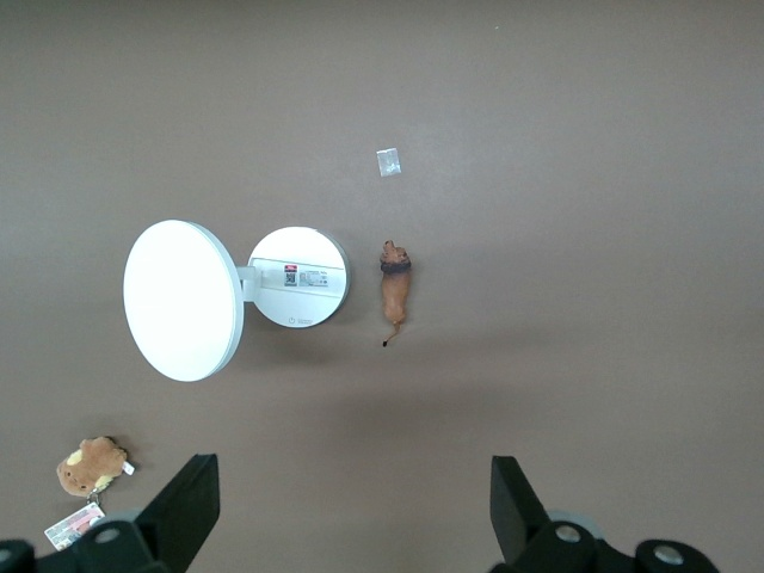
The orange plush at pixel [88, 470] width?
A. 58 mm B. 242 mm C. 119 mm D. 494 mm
A.

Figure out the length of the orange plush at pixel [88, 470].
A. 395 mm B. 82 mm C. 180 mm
B.

